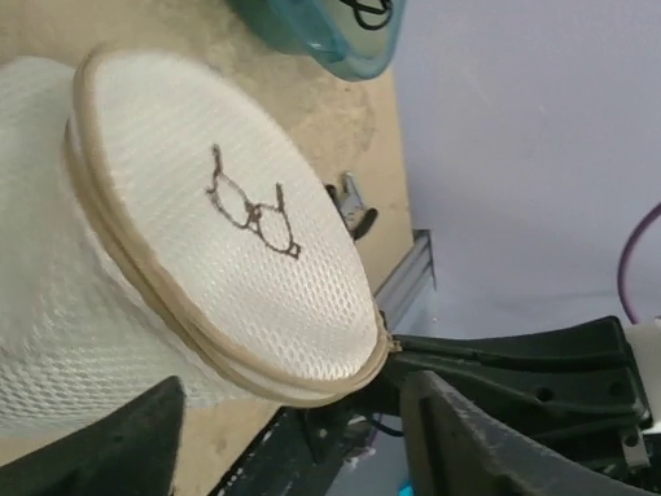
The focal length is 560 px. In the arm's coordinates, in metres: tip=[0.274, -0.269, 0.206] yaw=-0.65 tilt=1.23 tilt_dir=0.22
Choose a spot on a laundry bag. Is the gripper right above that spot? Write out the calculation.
Laundry bag: at (77, 241)
Going straight down, the gripper lands at: (175, 368)
Gap right in the picture ~ -0.020 m
Gap up in the picture ~ 0.038 m
Picture right, in the arm's axes = (cos(yaw), sin(yaw)) = (cos(-0.65), sin(-0.65)) = (0.796, -0.605)
Picture up, in the arm's axes = (-sin(yaw), cos(yaw)) = (0.605, 0.796)
Move = gap right * picture right + gap up * picture up = -0.020 * (0.796, -0.605) + 0.038 * (0.605, 0.796) = (0.007, 0.042) m
Target = tip + move = (0.274, -0.269) + (0.007, 0.042) = (0.281, -0.227) m
Length of the move = sqrt(0.007**2 + 0.042**2) = 0.043 m
Lined up (within 0.02 m)? 0.043 >= 0.02, so no
